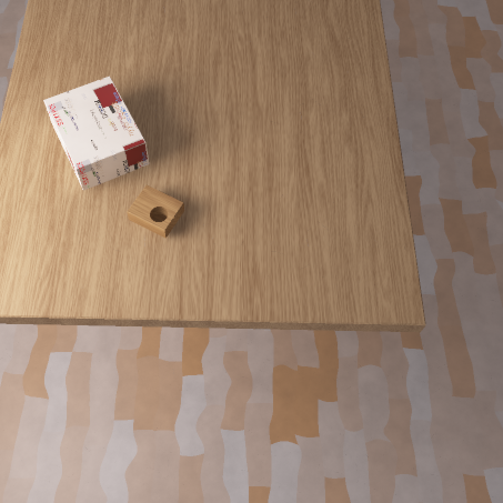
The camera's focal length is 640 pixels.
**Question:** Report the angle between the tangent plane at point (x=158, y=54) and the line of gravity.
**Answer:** 90 deg

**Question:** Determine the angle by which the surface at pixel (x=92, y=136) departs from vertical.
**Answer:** 90 deg

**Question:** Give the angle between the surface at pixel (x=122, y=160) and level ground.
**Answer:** 90 deg

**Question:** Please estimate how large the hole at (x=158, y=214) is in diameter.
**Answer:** 2.5 cm

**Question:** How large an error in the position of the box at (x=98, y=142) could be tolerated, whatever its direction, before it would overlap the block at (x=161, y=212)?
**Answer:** 4.5 cm

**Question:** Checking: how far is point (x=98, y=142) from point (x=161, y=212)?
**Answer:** 13.2 cm

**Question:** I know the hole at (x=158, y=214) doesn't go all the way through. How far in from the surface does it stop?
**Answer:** 2.1 cm

